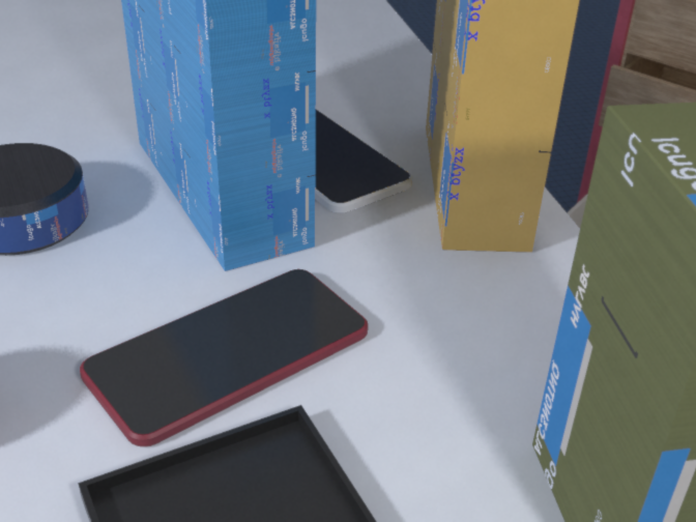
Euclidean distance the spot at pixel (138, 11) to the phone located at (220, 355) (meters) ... 0.237
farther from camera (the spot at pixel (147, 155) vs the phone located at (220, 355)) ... spot at pixel (147, 155)
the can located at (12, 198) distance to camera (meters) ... 0.537
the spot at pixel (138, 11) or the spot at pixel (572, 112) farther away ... spot at pixel (572, 112)
